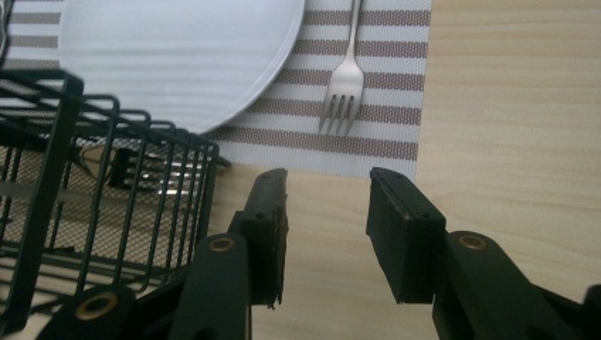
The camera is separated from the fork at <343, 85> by 205 mm.
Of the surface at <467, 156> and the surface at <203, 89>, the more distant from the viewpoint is the surface at <203, 89>.
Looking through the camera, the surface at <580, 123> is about 175 mm away.
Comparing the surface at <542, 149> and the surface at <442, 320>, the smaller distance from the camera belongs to the surface at <442, 320>.
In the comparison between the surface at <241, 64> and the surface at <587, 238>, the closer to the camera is the surface at <587, 238>.
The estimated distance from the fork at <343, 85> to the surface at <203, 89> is 102 mm.
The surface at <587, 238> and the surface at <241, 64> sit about 234 mm from each other.
